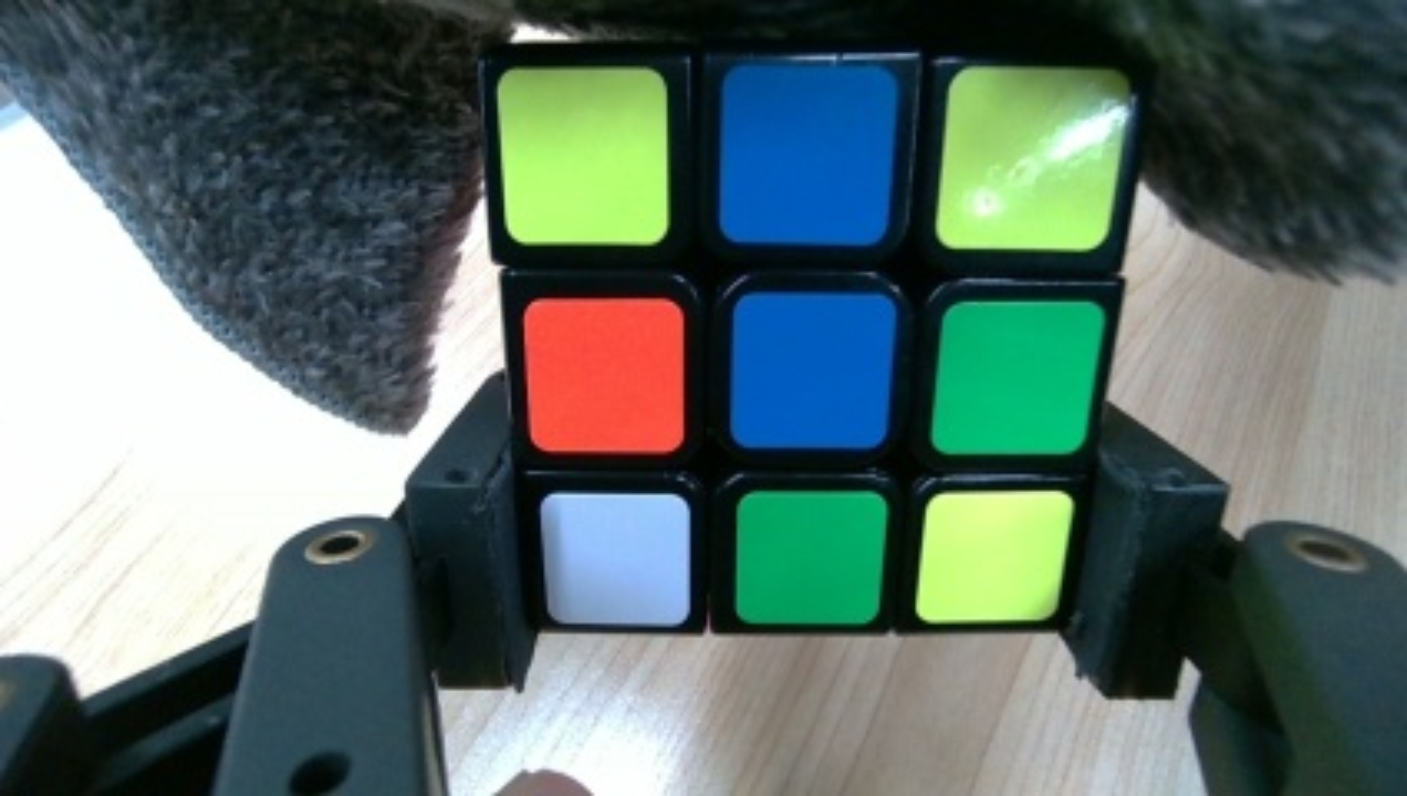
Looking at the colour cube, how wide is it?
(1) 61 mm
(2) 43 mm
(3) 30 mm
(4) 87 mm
(1) 61 mm
